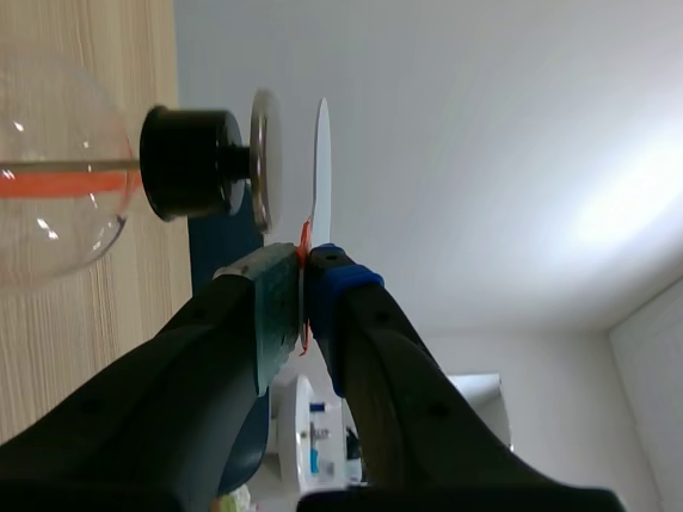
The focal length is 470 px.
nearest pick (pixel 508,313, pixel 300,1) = pixel 300,1
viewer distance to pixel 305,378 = 2.46 m
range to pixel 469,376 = 2.67 m
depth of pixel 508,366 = 2.68 m
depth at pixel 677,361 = 2.18 m
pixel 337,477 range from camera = 2.48 m
